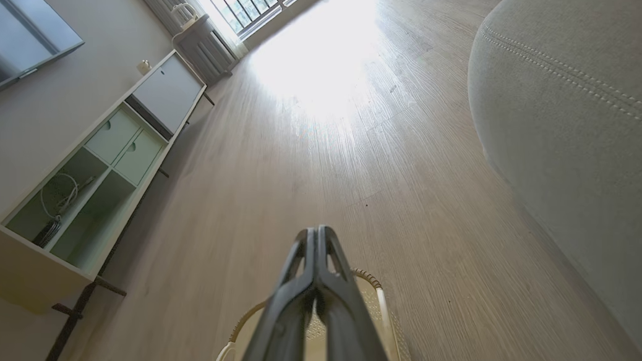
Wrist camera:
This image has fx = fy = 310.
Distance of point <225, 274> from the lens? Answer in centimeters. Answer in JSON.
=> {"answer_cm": 91.1}
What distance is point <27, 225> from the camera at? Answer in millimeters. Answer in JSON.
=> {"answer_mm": 1176}
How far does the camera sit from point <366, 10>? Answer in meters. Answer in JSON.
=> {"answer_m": 1.913}
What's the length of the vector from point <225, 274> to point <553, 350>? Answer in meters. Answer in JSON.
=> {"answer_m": 0.790}
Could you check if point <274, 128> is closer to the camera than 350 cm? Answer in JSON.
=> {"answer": true}
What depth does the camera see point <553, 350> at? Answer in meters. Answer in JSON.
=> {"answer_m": 0.402}
